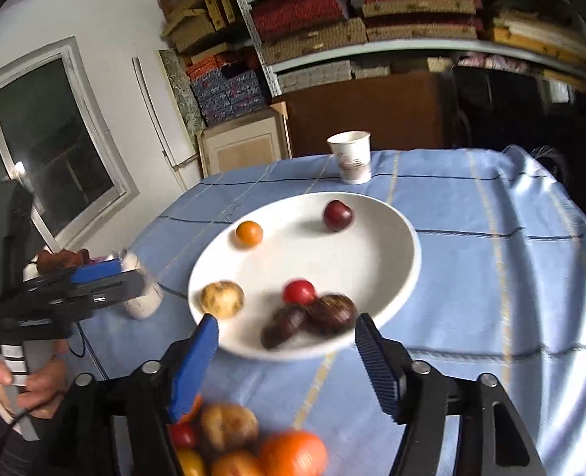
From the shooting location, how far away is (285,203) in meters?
0.374

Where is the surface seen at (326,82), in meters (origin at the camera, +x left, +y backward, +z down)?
(-0.174, -1.110, -0.799)

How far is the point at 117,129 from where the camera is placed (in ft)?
3.536

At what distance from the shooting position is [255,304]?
26.3 centimetres

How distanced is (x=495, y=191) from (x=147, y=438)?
472 millimetres

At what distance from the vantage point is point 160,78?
3.965ft

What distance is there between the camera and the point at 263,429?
6.11 inches

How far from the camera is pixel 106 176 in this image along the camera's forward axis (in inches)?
44.77

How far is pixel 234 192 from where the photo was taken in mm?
568

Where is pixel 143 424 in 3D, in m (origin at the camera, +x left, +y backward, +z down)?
(0.040, -0.044, 0.049)

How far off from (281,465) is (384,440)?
76 millimetres

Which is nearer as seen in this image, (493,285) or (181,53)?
(493,285)

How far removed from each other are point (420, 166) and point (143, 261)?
1.852 ft

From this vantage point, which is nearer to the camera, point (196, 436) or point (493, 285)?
point (196, 436)

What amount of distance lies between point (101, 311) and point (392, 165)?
24.09 inches

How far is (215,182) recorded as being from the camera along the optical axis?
0.664 m

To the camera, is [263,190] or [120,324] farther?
[263,190]
